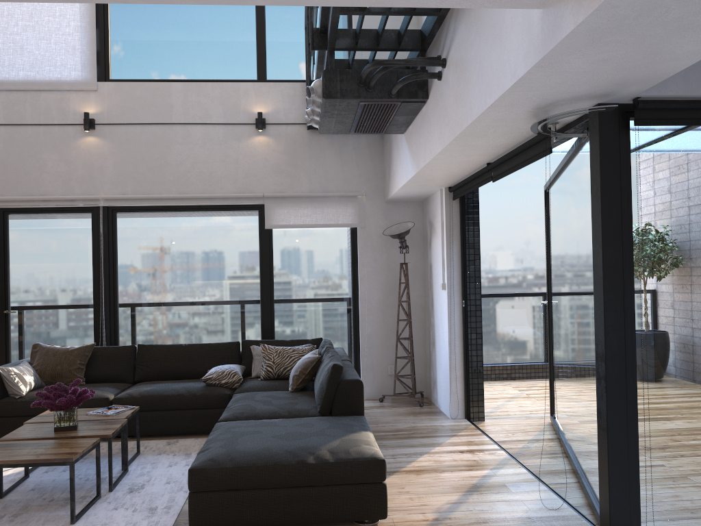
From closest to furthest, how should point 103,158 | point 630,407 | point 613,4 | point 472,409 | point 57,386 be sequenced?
point 613,4, point 630,407, point 57,386, point 472,409, point 103,158

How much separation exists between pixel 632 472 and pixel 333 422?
1.70m

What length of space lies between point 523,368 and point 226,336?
12.0ft

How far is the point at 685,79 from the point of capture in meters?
2.72

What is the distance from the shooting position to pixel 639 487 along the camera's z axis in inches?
112

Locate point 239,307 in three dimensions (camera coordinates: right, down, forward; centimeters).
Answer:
(-115, 36, 629)

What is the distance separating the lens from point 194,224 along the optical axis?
6.26 metres

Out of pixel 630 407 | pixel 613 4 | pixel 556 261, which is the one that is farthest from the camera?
pixel 556 261

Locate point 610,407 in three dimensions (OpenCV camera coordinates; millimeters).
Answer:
(1200, 623, 2804)

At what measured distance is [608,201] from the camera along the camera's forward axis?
2816 millimetres

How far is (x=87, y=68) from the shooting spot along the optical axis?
6101mm

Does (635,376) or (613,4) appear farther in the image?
(635,376)

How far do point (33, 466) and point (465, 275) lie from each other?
11.9 feet

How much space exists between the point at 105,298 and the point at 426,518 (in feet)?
13.9

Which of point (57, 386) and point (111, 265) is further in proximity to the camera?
point (111, 265)

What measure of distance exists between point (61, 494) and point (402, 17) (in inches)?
143

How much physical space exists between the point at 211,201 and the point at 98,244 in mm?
1217

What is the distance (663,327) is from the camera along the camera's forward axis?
9.42ft

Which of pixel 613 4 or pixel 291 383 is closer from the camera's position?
pixel 613 4

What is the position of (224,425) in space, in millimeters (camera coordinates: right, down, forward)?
(-788, 962, 3810)

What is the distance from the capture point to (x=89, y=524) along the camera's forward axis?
319 cm

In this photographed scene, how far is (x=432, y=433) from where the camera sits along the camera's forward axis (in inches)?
193

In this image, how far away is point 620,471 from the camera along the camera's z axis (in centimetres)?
281
